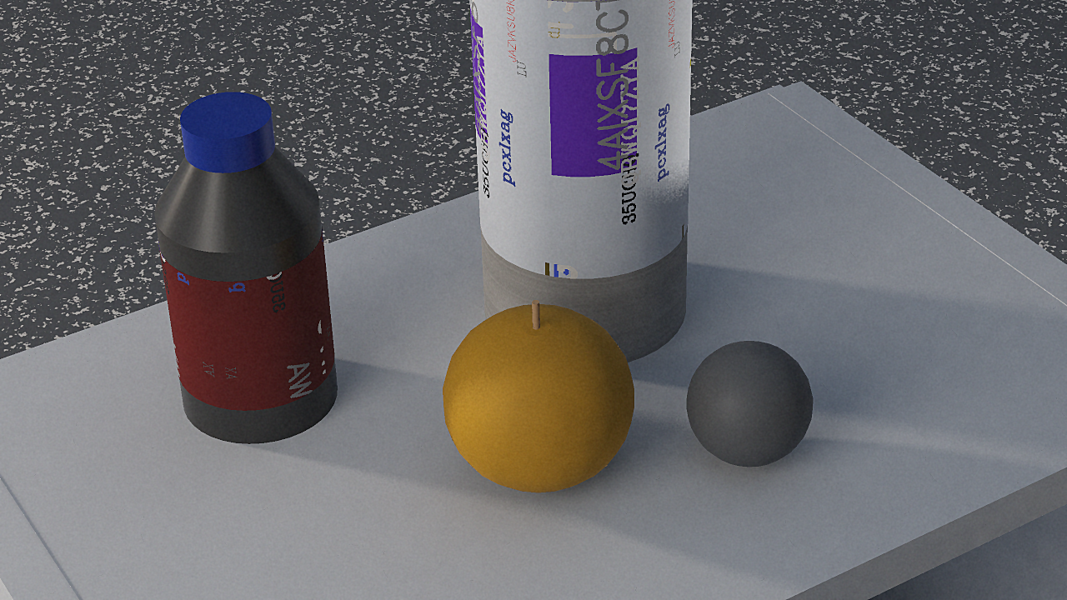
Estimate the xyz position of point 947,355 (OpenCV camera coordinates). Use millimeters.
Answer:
(151, 20, 806)

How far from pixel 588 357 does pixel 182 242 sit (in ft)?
0.458

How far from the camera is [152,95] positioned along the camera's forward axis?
219.0 cm

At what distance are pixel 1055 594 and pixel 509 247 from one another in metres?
0.282

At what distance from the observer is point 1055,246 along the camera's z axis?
6.366 feet

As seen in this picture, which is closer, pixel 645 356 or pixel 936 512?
pixel 936 512

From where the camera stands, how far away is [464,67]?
2220 millimetres

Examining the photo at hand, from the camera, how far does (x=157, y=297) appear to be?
6.273ft

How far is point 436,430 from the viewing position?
0.779 metres

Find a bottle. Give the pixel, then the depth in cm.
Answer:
(245, 277), 73.4 cm

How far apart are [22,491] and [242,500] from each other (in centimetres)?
7.7

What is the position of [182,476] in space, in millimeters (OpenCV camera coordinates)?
(-121, 61, 762)

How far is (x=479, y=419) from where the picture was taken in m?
0.719

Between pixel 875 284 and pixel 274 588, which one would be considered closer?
pixel 274 588

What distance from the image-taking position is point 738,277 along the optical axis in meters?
0.849

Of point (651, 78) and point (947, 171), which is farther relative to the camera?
point (947, 171)

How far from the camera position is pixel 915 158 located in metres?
2.061

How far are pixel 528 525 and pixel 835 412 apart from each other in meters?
0.122
